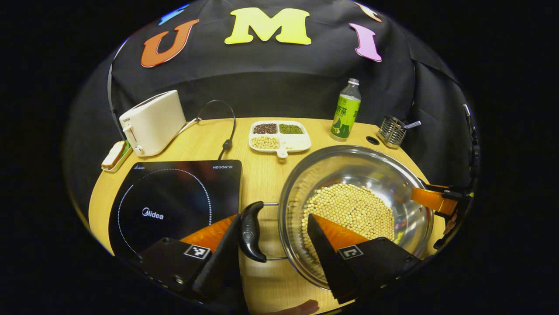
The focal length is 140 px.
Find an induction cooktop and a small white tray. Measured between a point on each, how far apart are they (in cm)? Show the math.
Induction cooktop: at (177, 196), depth ≈ 15.6 cm
Small white tray: at (294, 142), depth ≈ 33.2 cm
Gap across the image ≈ 21.0 cm
Depth gap = 33.2 − 15.6 = 17.6 cm
Distance = √(gap across the image² + depth gap²) = √(21.0² + 17.6²) = 27.4 cm
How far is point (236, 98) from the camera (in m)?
0.493
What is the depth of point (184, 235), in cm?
11.4
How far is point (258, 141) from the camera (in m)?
0.328
